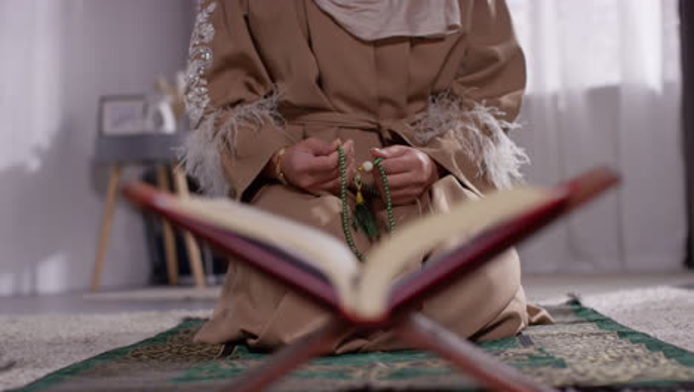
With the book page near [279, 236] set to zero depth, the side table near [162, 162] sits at 229 cm.
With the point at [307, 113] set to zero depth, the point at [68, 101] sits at 179 cm.
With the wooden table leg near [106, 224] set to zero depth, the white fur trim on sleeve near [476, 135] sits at -162 cm.
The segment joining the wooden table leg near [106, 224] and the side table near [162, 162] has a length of 23 cm.
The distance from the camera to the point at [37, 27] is 334 cm.
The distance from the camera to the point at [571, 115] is 312 cm.
